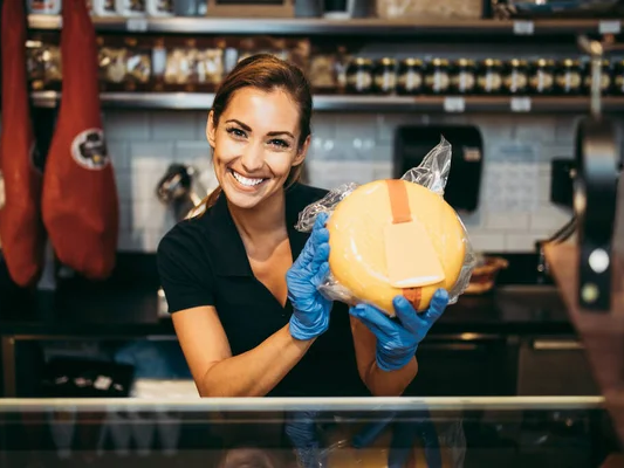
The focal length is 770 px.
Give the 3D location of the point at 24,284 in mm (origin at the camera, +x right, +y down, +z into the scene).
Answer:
(-1136, 201, 3024)

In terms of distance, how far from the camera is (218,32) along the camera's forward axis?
3139mm

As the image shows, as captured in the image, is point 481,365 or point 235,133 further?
point 481,365

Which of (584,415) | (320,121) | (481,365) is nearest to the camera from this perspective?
(584,415)

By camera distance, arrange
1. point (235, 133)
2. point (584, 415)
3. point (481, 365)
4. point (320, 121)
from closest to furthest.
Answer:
point (584, 415) → point (235, 133) → point (481, 365) → point (320, 121)

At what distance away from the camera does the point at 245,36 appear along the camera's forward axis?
3.23 meters

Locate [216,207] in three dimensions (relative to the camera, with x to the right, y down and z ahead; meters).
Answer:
(-0.22, -0.06, 1.77)

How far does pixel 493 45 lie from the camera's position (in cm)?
355

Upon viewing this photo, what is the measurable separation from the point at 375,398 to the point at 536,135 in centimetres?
270

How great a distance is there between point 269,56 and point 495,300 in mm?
1935

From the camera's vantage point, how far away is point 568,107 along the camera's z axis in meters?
3.19

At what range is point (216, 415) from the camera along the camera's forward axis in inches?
44.6

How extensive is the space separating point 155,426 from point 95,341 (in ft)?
6.09

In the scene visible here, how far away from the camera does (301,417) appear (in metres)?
1.12

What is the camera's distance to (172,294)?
5.32 feet

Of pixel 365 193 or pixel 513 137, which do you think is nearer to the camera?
pixel 365 193

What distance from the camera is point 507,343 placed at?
9.60ft

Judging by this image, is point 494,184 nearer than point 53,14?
No

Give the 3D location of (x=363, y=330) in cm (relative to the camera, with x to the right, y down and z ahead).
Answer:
(11, 20, 162)

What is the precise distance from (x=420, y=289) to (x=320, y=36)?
2.36m

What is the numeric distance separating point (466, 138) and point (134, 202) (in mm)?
1523

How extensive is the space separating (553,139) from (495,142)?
0.27 metres

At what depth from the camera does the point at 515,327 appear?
9.54 ft
